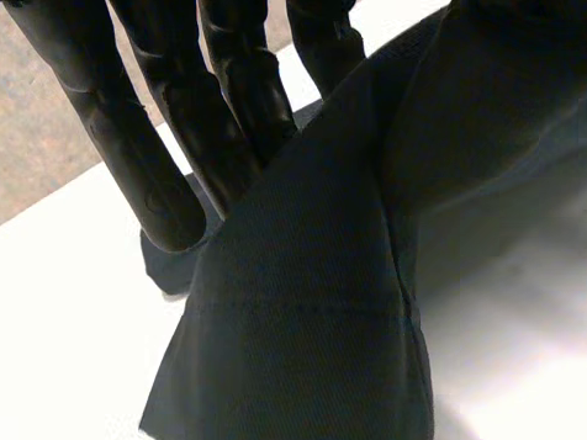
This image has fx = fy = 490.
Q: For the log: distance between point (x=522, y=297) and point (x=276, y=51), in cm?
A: Roughly 71.7 cm in a straight line.
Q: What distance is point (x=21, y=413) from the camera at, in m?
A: Maybe 0.352 m.
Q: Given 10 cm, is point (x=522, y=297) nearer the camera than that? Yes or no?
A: No.
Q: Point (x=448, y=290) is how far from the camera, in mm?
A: It's about 271 mm away.
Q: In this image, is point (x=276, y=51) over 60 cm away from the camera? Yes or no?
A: Yes.
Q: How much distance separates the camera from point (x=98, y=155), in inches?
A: 31.6 in or so.
